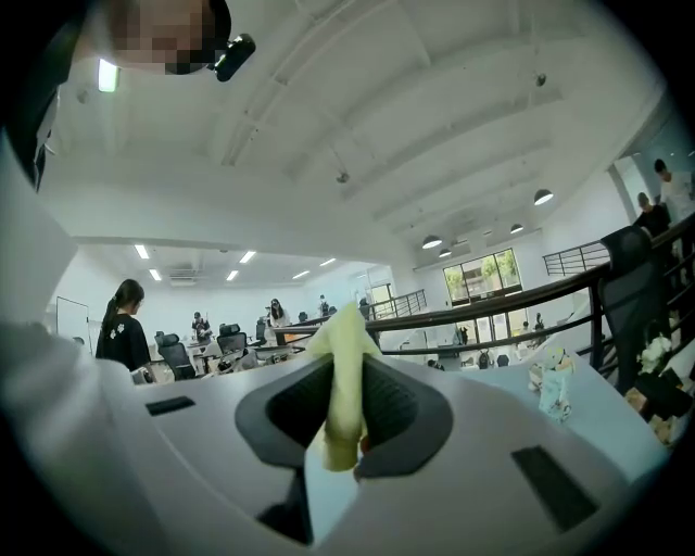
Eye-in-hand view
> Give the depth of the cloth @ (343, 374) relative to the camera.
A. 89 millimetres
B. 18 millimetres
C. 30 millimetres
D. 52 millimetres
A.
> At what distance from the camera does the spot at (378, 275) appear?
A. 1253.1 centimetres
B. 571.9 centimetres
B.
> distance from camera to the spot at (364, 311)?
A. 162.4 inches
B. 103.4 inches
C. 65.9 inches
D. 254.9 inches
A.
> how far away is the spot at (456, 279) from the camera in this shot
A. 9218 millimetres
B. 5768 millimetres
B.
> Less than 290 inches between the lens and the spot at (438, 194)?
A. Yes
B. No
A.
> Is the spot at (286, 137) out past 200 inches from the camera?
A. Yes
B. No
B.
